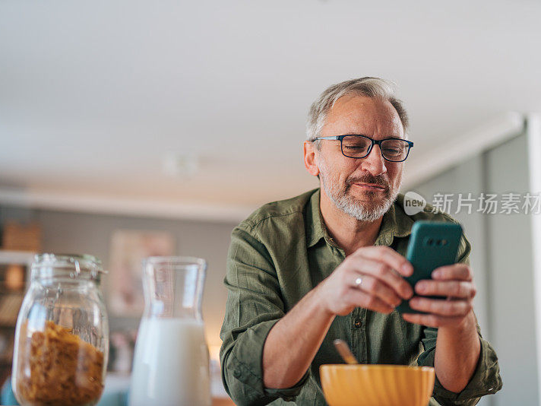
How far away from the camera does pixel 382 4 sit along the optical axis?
2.85 meters

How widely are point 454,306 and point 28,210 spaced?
688 cm

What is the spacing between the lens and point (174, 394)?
75 centimetres

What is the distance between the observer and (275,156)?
5.42 m

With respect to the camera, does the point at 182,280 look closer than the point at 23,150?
Yes

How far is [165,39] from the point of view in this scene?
3.26m

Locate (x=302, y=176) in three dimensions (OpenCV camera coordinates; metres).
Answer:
(0.32, -0.27, 6.10)

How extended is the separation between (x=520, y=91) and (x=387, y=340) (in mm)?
3019

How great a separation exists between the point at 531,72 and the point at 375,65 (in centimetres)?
93

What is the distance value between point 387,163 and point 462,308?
0.53 meters

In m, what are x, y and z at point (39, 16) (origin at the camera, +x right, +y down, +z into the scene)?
(-1.17, -0.94, 3.04)

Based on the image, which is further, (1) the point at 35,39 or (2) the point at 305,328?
(1) the point at 35,39

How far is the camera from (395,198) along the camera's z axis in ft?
4.49

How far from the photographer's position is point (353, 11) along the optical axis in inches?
115

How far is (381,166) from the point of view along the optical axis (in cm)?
129

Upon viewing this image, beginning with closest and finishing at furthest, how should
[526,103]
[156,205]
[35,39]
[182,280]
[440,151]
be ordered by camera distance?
[182,280], [35,39], [526,103], [440,151], [156,205]

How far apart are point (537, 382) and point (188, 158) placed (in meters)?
3.33

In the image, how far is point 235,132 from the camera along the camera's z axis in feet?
15.8

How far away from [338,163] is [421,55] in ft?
7.36

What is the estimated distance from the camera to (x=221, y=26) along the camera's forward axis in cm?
311

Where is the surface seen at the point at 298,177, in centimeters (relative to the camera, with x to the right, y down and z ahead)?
(28, -26, 615)

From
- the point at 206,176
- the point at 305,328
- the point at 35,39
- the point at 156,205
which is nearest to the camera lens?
the point at 305,328

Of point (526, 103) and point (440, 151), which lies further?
point (440, 151)
